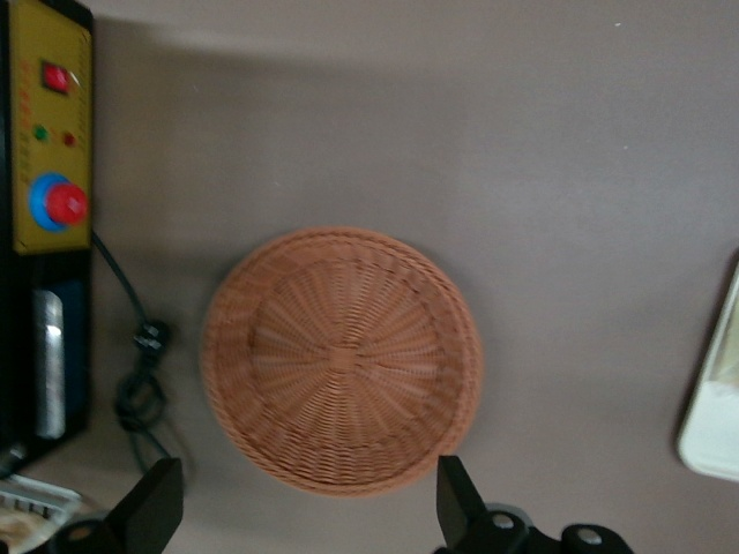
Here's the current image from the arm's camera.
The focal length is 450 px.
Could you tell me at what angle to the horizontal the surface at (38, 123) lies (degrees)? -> 88
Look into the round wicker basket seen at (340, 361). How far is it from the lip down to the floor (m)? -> 0.046
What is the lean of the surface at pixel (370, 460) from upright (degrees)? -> 41
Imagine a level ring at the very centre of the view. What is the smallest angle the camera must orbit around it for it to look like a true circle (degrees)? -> 9
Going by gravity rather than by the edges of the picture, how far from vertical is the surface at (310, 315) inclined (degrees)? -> 90
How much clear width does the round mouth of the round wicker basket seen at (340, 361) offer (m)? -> 0.273
